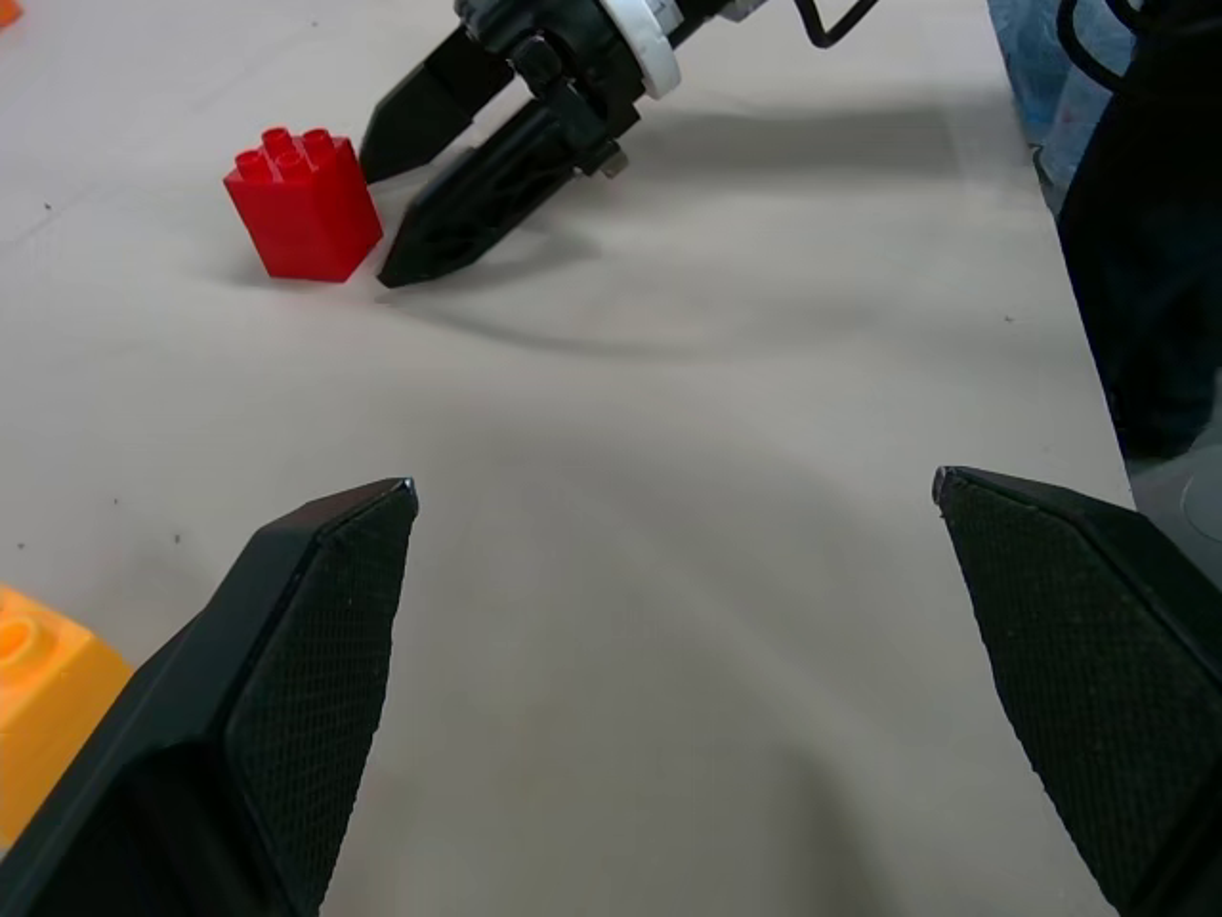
Input: From the yellow cube located at <39, 705>, how far is the red cube located at <300, 203>?
Output: Around 17.4 centimeters
Input: Jaw opening for the red cube located at <300, 203>?
Output: Around 4.3 centimeters
Input: What's the distance to the red cube located at <300, 203> from the camera position?
Output: Around 24.3 centimeters
